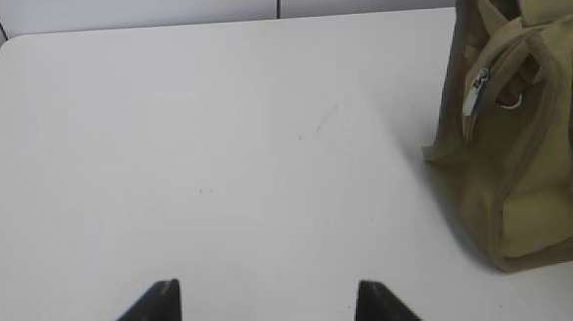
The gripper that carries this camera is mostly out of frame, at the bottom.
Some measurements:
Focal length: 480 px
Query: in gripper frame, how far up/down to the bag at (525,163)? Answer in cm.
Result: It's 3.4 centimetres down.
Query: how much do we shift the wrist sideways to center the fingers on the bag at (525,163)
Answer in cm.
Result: Close to 18.1 centimetres right.
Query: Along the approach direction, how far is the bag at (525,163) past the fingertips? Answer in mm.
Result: Approximately 221 millimetres.
